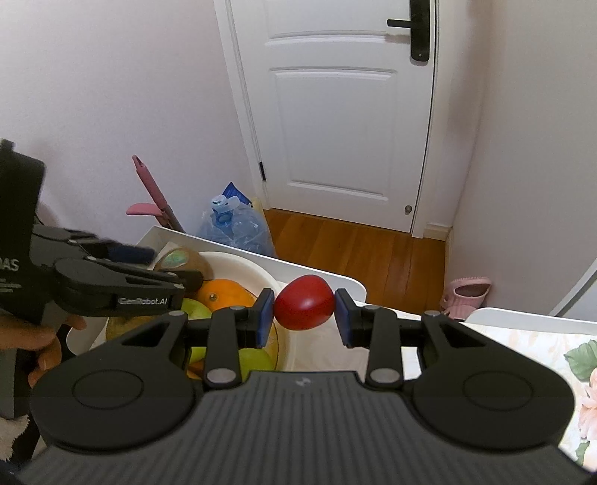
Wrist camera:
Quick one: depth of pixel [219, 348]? approximately 6.9 centimeters
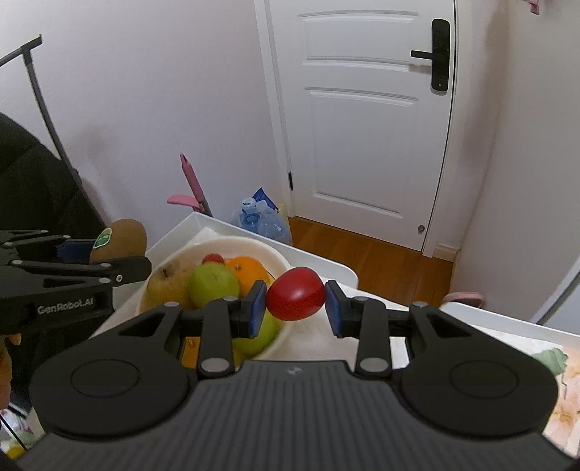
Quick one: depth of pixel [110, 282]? approximately 10.9 centimeters
